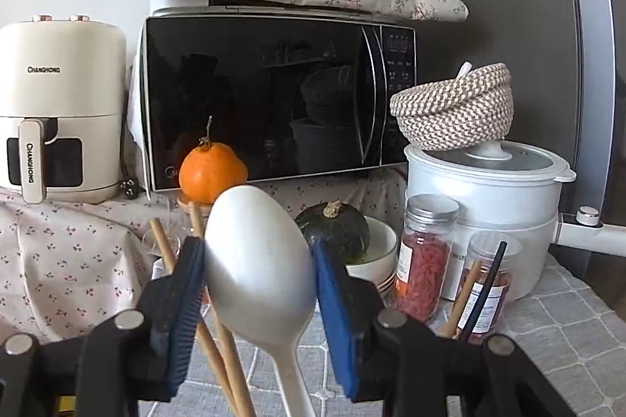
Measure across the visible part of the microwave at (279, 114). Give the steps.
Physical size ≈ 25.3 cm
Opposite edges: (276, 8), (281, 178)
Apparent size = √((281 − 276)² + (178 − 8)²) = 170 px
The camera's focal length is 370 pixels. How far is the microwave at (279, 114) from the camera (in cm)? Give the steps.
Depth = focal length × physical size / apparent size = 370 × 25.3 / 170 = 55.1 cm
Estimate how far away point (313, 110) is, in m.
0.562
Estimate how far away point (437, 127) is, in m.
0.403
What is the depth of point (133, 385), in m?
0.060
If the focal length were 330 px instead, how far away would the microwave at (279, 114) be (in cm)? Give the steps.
Depth = focal length × physical size / apparent size = 330 × 25.3 / 170 = 49.1 cm
